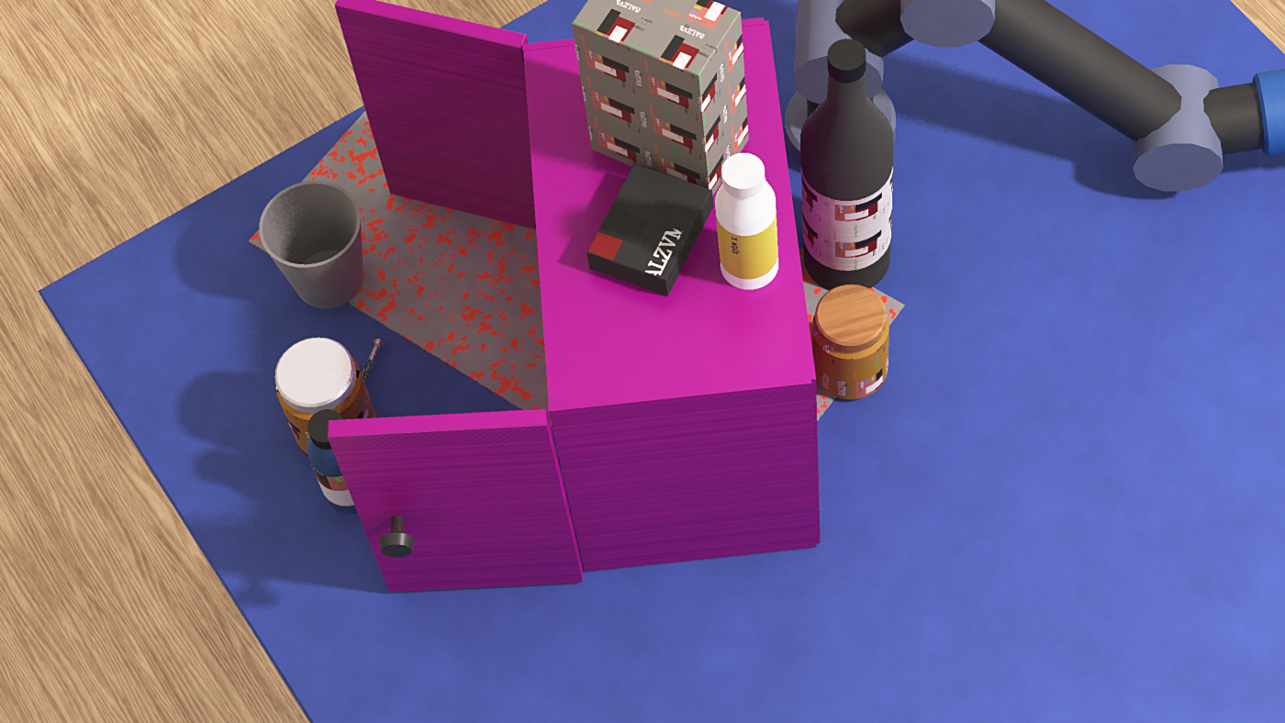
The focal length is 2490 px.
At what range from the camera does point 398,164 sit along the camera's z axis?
7.225 ft

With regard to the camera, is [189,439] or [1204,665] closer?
[1204,665]

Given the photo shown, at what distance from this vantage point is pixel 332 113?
3.416 m

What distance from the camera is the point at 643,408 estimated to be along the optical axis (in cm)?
182.2

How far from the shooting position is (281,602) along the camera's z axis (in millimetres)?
2070

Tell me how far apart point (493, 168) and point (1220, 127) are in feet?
2.043

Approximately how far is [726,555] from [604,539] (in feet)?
0.367

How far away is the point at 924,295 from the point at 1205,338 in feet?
0.793

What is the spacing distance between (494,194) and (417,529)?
36.8 cm

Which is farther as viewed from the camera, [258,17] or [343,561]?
[258,17]

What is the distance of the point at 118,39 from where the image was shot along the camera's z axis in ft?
11.496

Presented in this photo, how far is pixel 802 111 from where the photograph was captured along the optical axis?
2.229 metres

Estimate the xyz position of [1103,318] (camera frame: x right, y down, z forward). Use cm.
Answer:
(39.7, -3.7, 214.4)

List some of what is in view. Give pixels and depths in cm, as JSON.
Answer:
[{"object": "cup", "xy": [316, 238], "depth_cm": 221.3}]

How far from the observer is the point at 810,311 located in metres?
2.166

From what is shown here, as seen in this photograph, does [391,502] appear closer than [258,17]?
Yes

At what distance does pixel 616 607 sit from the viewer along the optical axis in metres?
2.046

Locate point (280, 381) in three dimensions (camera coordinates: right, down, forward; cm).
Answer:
(-29.8, 1.6, 204.9)
